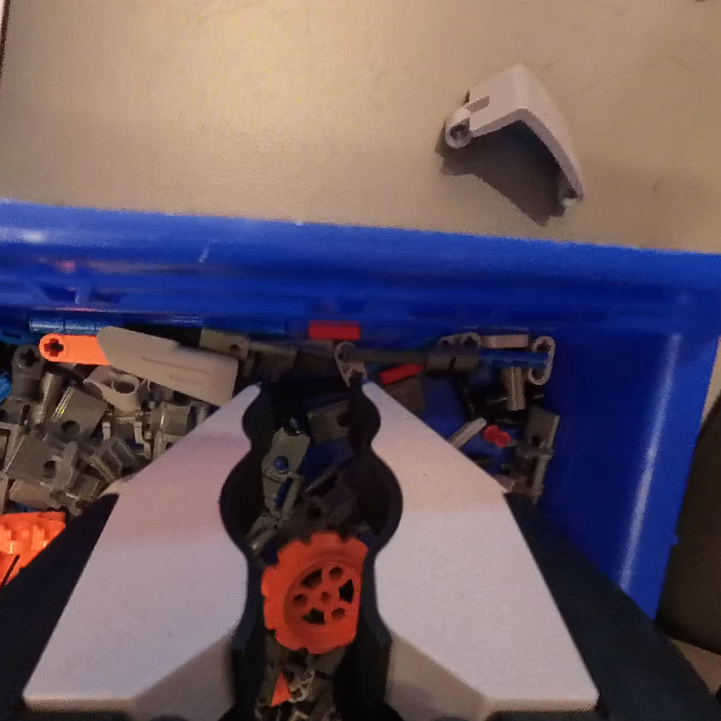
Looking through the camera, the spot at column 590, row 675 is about 62 millimeters away.
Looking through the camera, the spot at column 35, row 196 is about 147 millimeters away.
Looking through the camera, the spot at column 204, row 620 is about 65 millimeters away.
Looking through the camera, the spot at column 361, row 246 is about 67 millimeters away.
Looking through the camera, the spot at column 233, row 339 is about 150 millimeters away.
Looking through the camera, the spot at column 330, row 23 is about 164 millimeters away.
